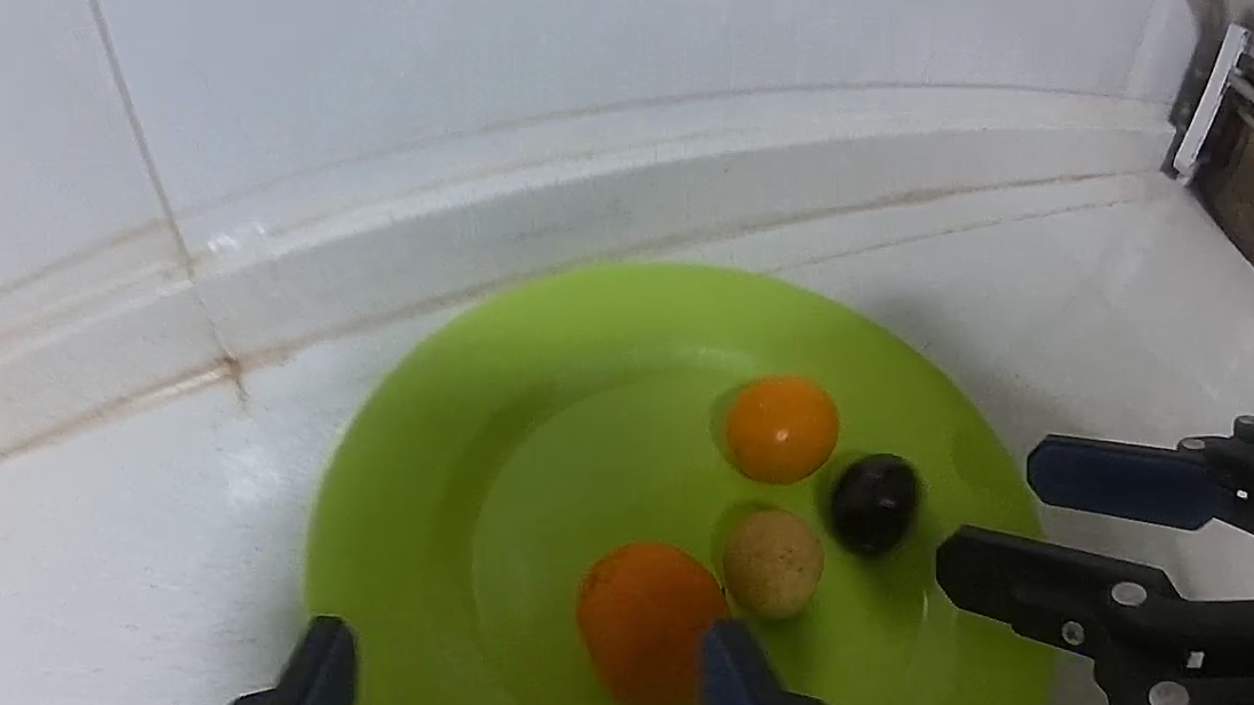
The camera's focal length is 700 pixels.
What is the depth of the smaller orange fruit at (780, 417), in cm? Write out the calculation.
Real size ≈ 3.2 cm
Edges: (780, 376), (780, 485)
Size in pixels = 485 − 376 = 109 px
Distance = focal length × real size / size in pixels = 700 × 3.2 / 109 = 20.6 cm
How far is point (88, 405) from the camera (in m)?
0.23
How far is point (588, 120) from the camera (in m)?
0.24
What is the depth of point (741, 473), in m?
0.21
